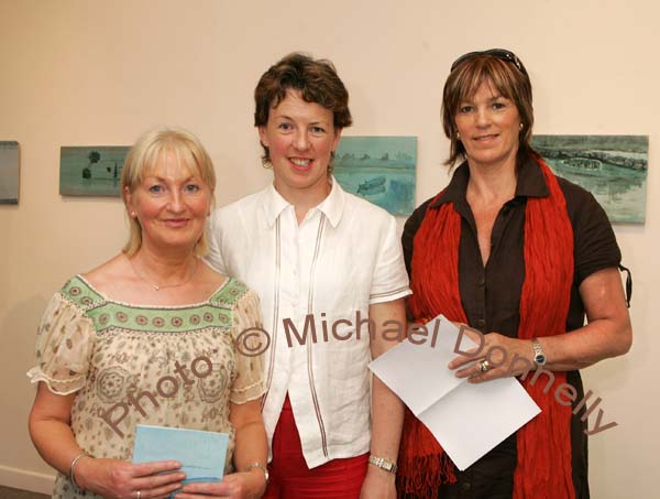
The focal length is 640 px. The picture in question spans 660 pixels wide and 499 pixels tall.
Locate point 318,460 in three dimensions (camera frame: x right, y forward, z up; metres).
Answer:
(-0.03, 1.58, -0.52)

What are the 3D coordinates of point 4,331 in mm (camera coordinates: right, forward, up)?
(-1804, 3578, -452)

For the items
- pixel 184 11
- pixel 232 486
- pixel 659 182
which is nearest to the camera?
pixel 232 486

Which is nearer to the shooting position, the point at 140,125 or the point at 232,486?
the point at 232,486

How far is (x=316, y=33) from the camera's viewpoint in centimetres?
298

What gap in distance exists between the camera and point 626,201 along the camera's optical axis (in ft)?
8.38

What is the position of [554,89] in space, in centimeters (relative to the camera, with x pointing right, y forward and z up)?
(92, 264, 65)

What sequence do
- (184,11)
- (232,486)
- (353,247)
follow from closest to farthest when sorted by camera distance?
(232,486)
(353,247)
(184,11)

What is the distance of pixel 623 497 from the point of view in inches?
104

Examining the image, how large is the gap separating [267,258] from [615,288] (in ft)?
2.86

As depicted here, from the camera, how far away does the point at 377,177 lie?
288 centimetres

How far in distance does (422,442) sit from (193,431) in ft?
2.09

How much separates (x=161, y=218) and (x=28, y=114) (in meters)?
2.50

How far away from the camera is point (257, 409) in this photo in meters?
1.56

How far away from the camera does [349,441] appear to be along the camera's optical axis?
1.64 metres

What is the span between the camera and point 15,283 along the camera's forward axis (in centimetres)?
357

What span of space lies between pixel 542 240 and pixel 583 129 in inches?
48.4

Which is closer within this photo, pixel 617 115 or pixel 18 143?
pixel 617 115

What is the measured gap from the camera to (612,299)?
1.59 meters

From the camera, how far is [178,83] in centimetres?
321

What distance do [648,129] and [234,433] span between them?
201 centimetres

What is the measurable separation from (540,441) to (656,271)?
1303 millimetres
